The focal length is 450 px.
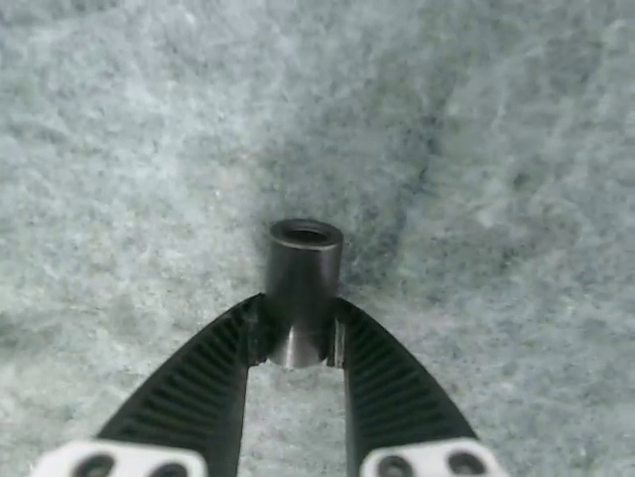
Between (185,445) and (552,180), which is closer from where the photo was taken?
(185,445)

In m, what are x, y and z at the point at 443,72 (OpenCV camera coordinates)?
(0.027, -0.039, 0.105)

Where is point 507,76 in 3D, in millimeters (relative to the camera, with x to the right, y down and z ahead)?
(42, -38, 104)

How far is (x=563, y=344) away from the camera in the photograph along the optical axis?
12.7 cm

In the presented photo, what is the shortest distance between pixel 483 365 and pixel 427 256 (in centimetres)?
3.8

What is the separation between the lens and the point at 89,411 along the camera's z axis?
144 millimetres

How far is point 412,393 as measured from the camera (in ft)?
0.297

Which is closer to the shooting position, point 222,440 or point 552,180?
point 222,440

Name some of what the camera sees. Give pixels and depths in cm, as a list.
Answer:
- sleeve (303,271): 10.5 cm

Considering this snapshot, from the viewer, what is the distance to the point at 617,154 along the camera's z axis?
108 mm

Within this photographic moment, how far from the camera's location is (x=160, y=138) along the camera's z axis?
0.372ft

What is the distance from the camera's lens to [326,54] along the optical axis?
0.344 feet

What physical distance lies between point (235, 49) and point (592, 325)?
119 millimetres

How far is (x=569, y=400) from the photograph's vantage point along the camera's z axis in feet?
0.438

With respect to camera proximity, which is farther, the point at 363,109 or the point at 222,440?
the point at 363,109

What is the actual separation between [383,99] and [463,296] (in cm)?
5.7

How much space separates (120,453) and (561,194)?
4.34 inches

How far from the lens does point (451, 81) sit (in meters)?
0.105
